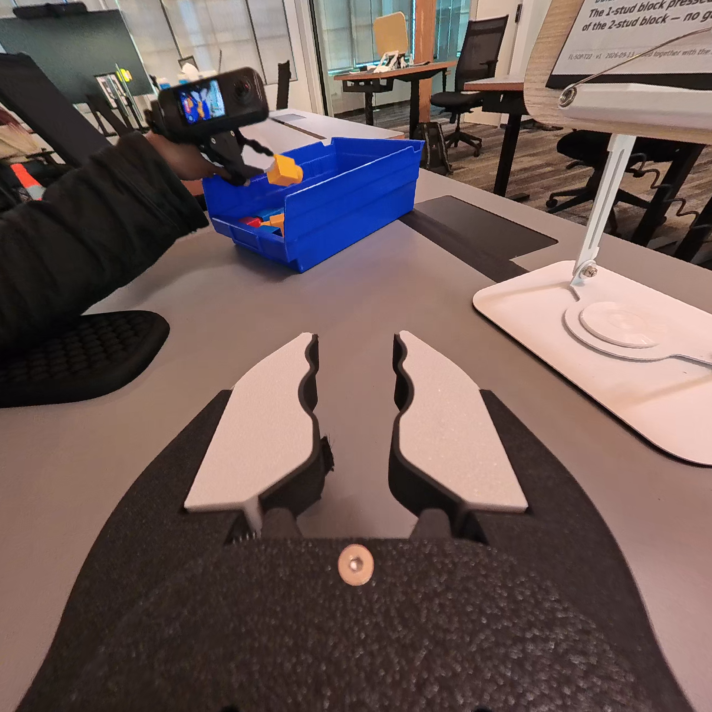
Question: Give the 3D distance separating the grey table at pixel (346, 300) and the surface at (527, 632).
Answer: roughly 0.334 m

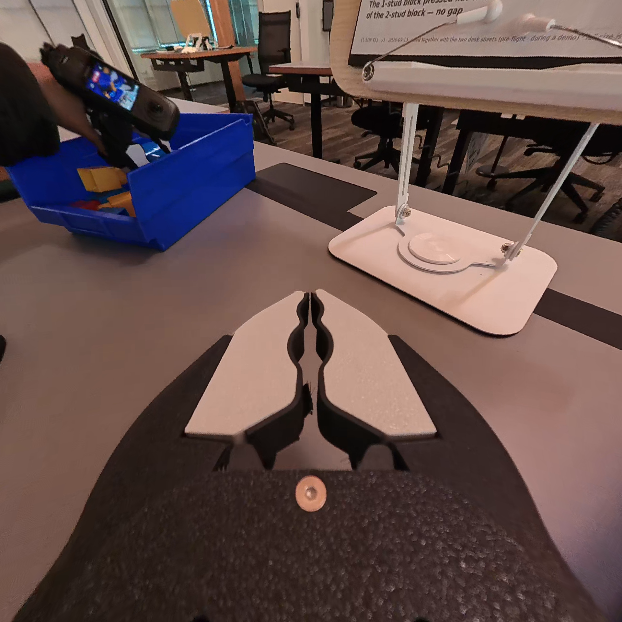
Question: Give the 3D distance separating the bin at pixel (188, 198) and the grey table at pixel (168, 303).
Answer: roughly 0.172 m

